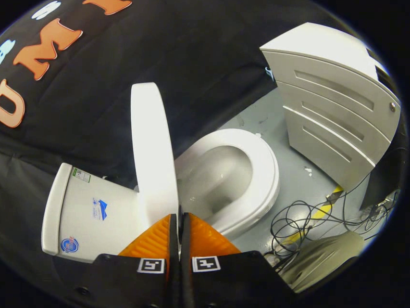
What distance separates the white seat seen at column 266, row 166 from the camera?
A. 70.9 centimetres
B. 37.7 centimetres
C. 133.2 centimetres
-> B
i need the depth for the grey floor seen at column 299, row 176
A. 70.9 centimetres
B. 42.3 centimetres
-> A
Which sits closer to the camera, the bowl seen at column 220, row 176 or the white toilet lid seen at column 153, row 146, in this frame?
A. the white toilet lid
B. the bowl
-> A
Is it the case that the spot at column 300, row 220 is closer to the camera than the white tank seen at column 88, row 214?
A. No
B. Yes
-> A
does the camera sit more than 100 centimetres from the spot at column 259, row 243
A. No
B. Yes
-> A
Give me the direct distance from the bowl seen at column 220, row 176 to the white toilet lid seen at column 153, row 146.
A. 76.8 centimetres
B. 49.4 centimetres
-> B
